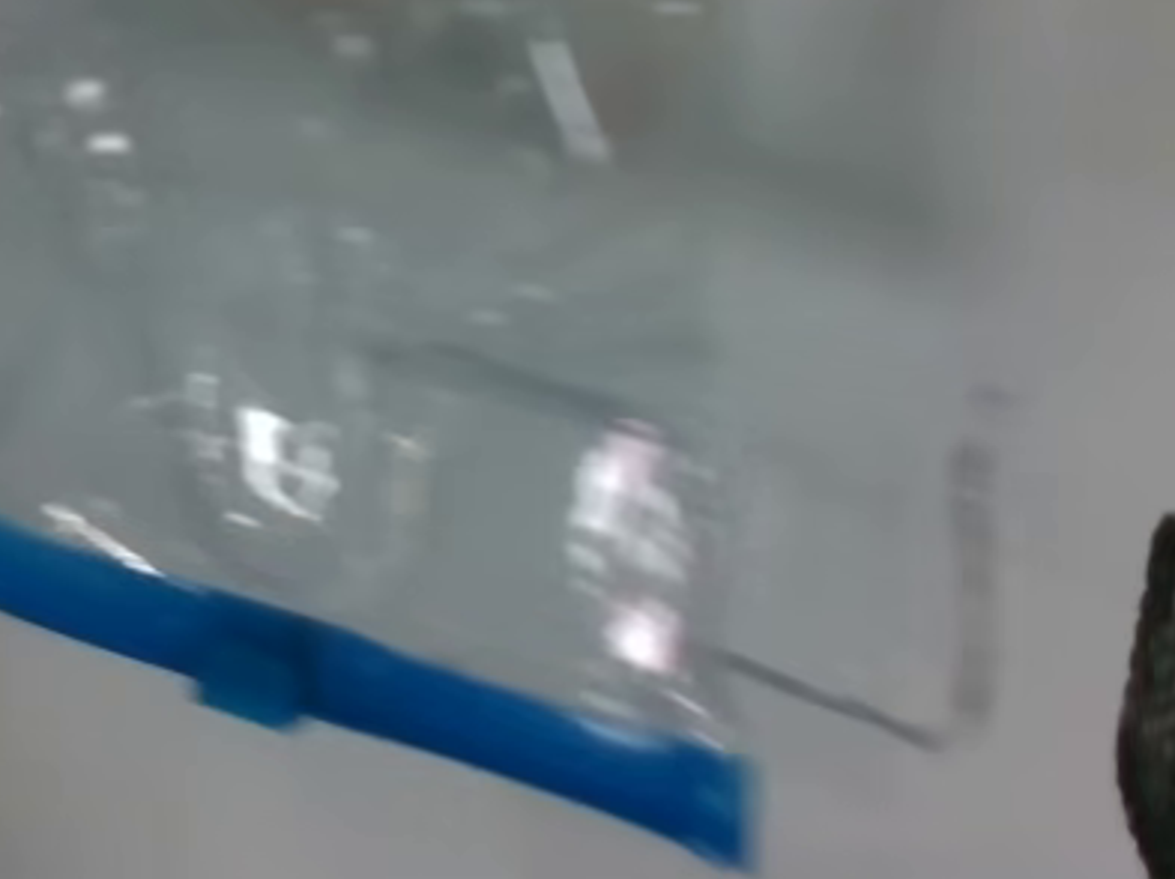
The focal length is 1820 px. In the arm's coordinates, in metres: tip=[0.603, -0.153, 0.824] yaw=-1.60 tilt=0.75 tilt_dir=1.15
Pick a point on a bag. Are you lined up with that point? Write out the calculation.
Bag: at (327, 213)
Going straight down, the gripper lands at: (983, 378)
Error right in the image ≈ -0.091 m
Error up in the image ≈ 0.008 m
Image right, in the arm's axes = (cos(yaw), sin(yaw)) = (cos(-1.60), sin(-1.60)) = (-0.029, -1.000)
Image up, in the arm's axes = (-sin(yaw), cos(yaw)) = (1.000, -0.029)
Move = error right * image right + error up * image up = -0.091 * (-0.029, -1.000) + 0.008 * (1.000, -0.029) = (0.011, 0.091) m
Target = tip + move = (0.603, -0.153) + (0.011, 0.091) = (0.614, -0.062) m
Length of the move = sqrt(0.011^2 + 0.091^2) = 0.092 m
Lined up (within 0.02 m)? 0.092 >= 0.02, so no
